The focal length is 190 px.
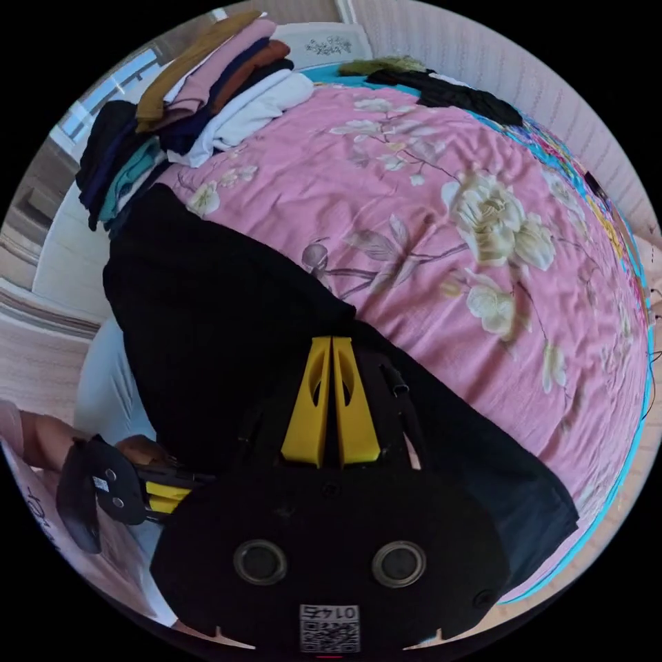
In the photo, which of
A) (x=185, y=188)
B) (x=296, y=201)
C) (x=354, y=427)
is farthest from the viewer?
(x=185, y=188)

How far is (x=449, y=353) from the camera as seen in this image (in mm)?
117

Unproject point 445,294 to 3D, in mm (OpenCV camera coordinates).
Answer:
(85, -31, 124)

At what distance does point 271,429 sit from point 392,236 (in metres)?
0.158

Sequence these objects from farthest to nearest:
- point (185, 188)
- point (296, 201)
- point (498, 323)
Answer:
point (185, 188)
point (296, 201)
point (498, 323)

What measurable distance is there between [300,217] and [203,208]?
15.5cm

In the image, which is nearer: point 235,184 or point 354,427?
point 354,427

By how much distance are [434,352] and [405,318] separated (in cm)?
3.1

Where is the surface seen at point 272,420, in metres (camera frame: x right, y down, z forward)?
(-0.022, 0.032, 0.069)

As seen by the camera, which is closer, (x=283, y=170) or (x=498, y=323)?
(x=498, y=323)

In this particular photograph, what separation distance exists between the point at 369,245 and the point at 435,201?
0.099 m

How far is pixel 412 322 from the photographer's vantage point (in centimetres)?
12.6

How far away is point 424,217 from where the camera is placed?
0.470 ft

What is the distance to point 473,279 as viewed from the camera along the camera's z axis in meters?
0.123

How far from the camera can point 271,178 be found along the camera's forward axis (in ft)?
0.597

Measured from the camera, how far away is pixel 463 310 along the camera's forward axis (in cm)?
11.9

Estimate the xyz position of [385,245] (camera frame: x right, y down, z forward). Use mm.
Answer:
(46, -74, 142)

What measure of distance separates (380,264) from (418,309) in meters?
0.045

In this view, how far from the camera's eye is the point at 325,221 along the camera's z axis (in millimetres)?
157

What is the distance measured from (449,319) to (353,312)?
0.228ft

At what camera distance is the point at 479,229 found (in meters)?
0.136

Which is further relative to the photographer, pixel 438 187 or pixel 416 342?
pixel 438 187

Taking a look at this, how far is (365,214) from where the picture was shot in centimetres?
15.2
